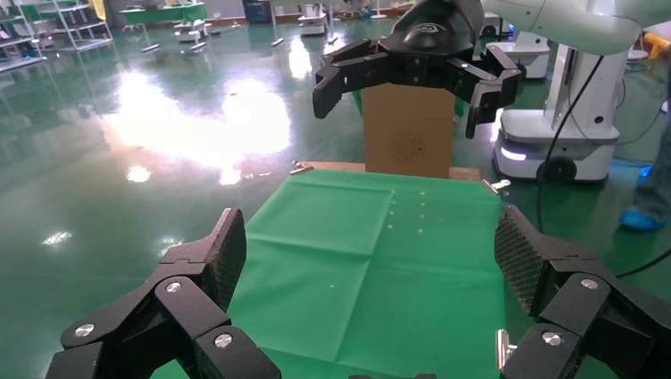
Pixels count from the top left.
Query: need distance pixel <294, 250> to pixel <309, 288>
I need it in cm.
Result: The distance is about 12.0 centimetres.
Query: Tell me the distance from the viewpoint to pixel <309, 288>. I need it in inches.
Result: The camera is 30.0 inches from pixel <309, 288>.
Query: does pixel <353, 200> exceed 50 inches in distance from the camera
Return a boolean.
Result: False
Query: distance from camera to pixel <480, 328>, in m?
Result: It's 0.681 metres away.
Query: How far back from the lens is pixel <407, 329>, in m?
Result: 0.679 metres from the camera.
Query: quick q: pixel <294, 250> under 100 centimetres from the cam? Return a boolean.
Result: True
